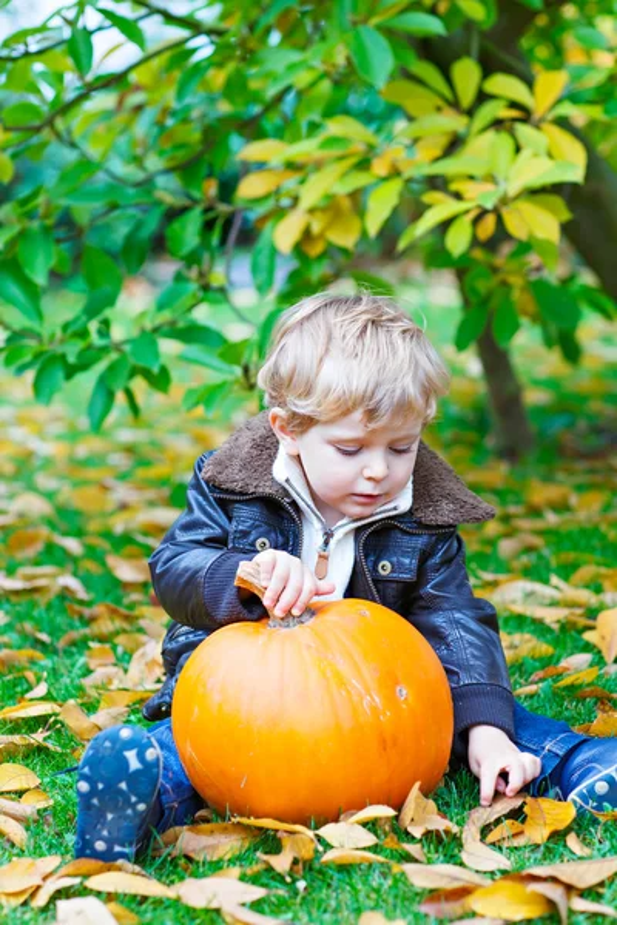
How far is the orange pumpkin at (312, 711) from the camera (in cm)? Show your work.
Endpoints: (170, 713), (453, 711)
Actual size ≈ 20.2 cm
Apparent size = √((453 - 170)² + (713 - 711)²) = 283 px
Focal length ≈ 2080 px
Depth = focal length × actual size / apparent size = 2080 × 20.2 / 283 = 148.5 cm
